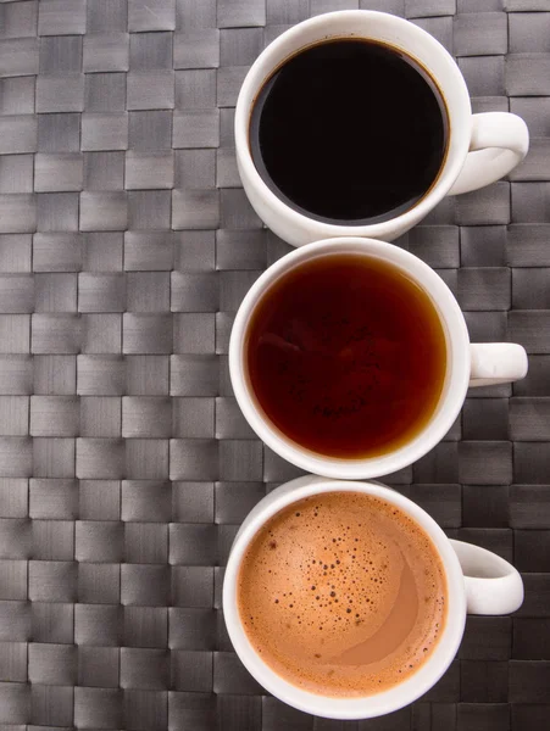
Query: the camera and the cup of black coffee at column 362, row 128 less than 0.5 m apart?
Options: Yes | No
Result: Yes
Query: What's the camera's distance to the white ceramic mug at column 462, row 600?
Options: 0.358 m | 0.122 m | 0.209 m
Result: 0.358 m
